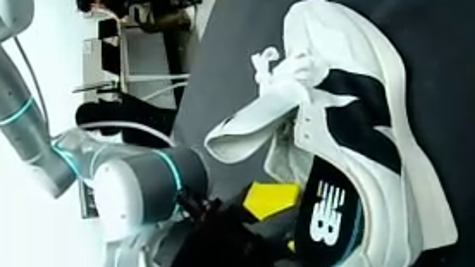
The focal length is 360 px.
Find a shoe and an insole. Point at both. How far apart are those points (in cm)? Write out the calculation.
Shoe: at (329, 112), depth ≈ 28.1 cm
Insole: at (329, 217), depth ≈ 26.7 cm
Offset in the image plane ≈ 8.1 cm
Depth offset = 28.1 − 26.7 = 1.4 cm
Distance = √(offset in the image plane² + depth offset²) = √(8.1² + 1.4²) = 8.2 cm
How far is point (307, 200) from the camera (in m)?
0.28
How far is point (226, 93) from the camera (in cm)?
69.4
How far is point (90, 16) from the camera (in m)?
3.39
